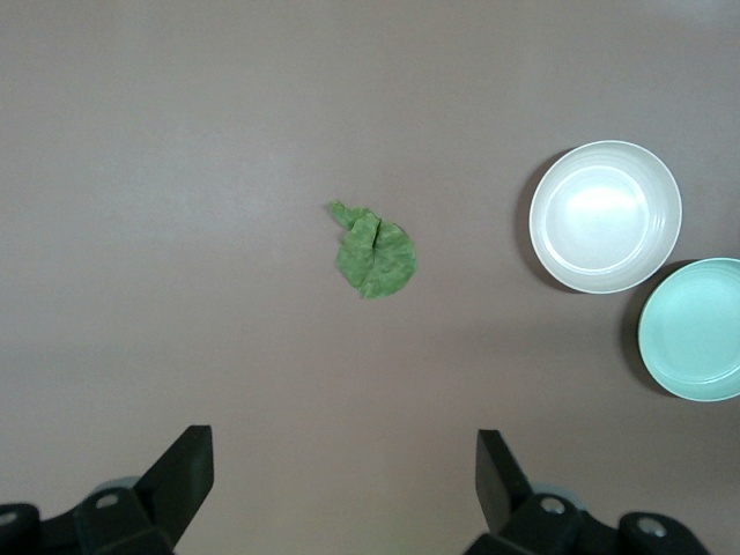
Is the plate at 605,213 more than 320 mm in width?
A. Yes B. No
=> B.
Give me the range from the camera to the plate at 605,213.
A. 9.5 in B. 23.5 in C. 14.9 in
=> B.
